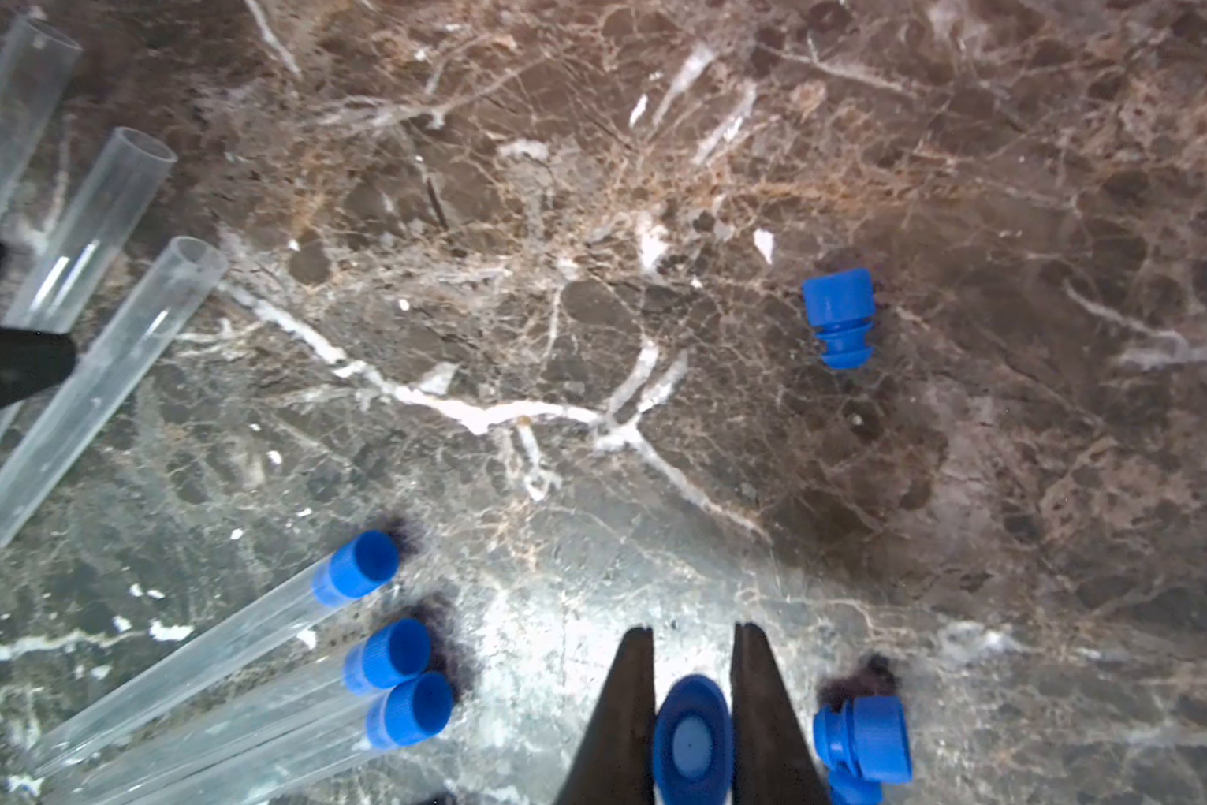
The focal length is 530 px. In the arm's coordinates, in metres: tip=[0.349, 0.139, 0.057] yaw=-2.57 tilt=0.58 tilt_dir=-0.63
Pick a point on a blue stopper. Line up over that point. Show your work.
Blue stopper: pixel (693, 740)
Spot straight below the gripper: (687, 652)
Offset right in the image ≈ 0.005 m
Offset up in the image ≈ -0.003 m
Image right, in the arm's axes = (cos(yaw), sin(yaw)) = (cos(-2.57), sin(-2.57)) = (-0.841, -0.541)
Image up, in the arm's axes = (-sin(yaw), cos(yaw)) = (0.541, -0.841)
Move = offset right · image right + offset up · image up = 0.005 · (-0.841, -0.541) + (-0.003) · (0.541, -0.841) = (-0.006, 0.000) m
New position = tip + move = (0.349, 0.139) + (-0.006, 0.000) = (0.343, 0.139) m
Distance to move = √((-0.006)² + 0.000²) = 0.006 m
Already lined up (within 0.02 m)? 0.006 < 0.02, so yes
